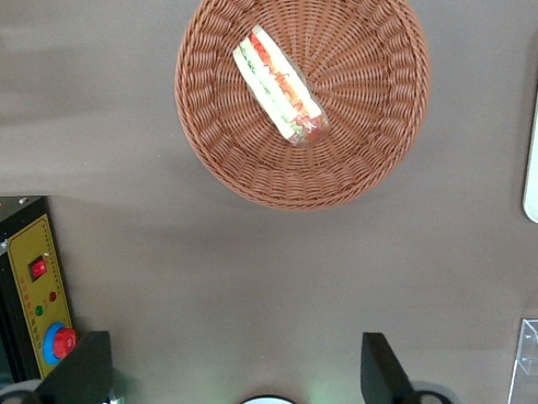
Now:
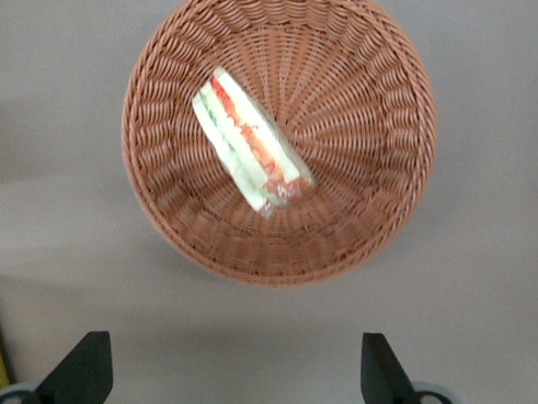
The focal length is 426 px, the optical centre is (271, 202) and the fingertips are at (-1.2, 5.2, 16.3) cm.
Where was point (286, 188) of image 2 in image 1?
[311, 122]
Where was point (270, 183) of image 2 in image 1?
[298, 118]
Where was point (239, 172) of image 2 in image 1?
[273, 110]
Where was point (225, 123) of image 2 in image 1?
[262, 71]
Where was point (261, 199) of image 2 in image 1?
[290, 130]
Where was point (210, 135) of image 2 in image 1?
[249, 80]
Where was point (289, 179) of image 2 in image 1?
[313, 116]
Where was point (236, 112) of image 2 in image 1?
[271, 62]
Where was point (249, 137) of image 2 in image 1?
[281, 83]
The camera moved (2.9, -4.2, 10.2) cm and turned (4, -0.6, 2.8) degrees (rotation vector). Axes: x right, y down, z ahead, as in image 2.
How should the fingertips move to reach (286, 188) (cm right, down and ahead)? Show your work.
Match in image 1: (311, 122)
Lens distortion: small
Without the rotation = (311, 122) rotated by (-4, 0.6, -2.8) degrees = (312, 150)
Disparity in y = 150 - 188 = -38 px
Pixels from centre = 150 - 202 = -52 px
Depth = (focal length * move down - pixels from centre * move ahead) / disparity = (426 * (-4.2) - (-52) * 10.2) / (-38) = (-1789.2 - (-530.4)) / (-38) = -1258.8 / (-38) = 33.1 cm
Right of the camera = (x - centre x) * depth / focal length = (286 - 271) * 33.1 / 426 = 1.2 cm
Down from the camera = (y - centre y) * depth / focal length = (188 - 202) * 33.1 / 426 = -1.1 cm
Offset = (right, down, depth) - fingertips = (1.2, -1.1, 33.1) - (-1.2, 5.2, 16.3) = (2.4, -6.3, 16.8) cm
Between the fingers? no
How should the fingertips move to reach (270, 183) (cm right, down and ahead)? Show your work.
Match in image 1: (298, 118)
Lens distortion: small
Without the rotation = (298, 118) rotated by (-4, 0.6, -2.8) degrees = (299, 147)
Disparity in y = 147 - 183 = -36 px
Pixels from centre = 147 - 202 = -55 px
Depth = (focal length * move down - pixels from centre * move ahead) / disparity = (426 * (-4.2) - (-55) * 10.2) / (-36) = (-1789.2 - (-561)) / (-36) = -1228.2 / (-36) = 34.1 cm
Right of the camera = (x - centre x) * depth / focal length = (270 - 271) * 34.1 / 426 = -0.1 cm
Down from the camera = (y - centre y) * depth / focal length = (183 - 202) * 34.1 / 426 = -1.5 cm
Offset = (right, down, depth) - fingertips = (-0.1, -1.5, 34.1) - (-1.2, 5.2, 16.3) = (1.1, -6.7, 17.8) cm
Between the fingers? no
